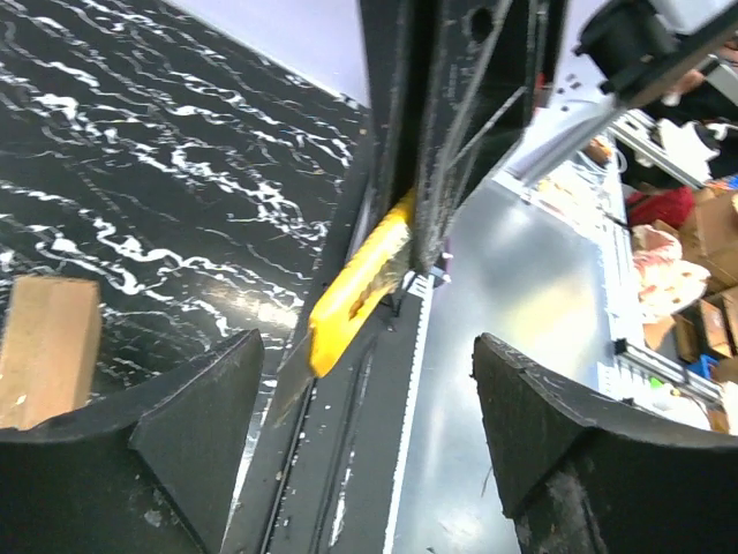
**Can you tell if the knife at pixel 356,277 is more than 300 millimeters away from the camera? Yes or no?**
no

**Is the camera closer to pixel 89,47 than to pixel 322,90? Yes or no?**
yes

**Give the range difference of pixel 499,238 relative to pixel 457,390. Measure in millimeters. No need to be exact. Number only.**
179

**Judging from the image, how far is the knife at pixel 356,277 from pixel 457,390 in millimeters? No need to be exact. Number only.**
500

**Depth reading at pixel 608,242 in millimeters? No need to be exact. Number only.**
936

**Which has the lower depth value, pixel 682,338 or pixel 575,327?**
pixel 575,327

